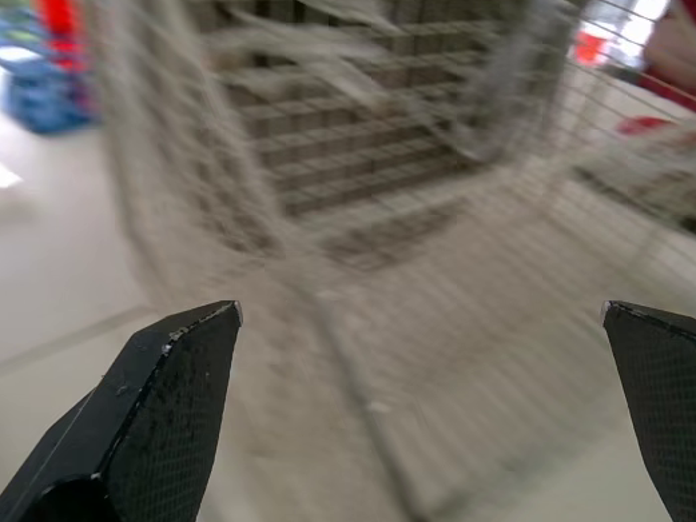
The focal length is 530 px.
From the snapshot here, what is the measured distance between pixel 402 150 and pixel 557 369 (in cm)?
15.2

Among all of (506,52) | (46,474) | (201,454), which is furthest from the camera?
(506,52)

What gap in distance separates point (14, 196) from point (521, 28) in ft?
1.013

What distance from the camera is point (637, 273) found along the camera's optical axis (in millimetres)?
361

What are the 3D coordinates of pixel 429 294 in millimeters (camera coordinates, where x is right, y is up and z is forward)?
(49, -20, 311)

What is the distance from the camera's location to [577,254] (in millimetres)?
365

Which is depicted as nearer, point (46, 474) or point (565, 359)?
point (46, 474)

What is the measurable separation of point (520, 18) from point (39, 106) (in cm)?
32.7

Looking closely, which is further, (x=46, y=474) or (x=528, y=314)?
(x=528, y=314)

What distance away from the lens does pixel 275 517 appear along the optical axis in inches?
7.97

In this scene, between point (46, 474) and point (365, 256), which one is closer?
point (46, 474)

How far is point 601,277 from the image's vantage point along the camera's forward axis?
35.0cm

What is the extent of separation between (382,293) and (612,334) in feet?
0.701

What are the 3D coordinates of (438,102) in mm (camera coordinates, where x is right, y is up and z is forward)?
(37, 65, 216)

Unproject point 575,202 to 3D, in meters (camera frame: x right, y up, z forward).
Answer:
(0.183, 0.047, 0.416)

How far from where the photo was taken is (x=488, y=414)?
25.3cm

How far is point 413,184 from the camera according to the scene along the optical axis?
24.2cm

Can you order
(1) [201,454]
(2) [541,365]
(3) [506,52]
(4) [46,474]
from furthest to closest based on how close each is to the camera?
(2) [541,365] > (3) [506,52] > (1) [201,454] > (4) [46,474]

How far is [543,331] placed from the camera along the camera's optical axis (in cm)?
30.1

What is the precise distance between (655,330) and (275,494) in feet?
0.563

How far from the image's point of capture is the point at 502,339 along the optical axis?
29.2 cm

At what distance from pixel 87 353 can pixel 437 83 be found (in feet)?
0.660

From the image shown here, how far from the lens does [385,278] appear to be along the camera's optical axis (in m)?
0.316
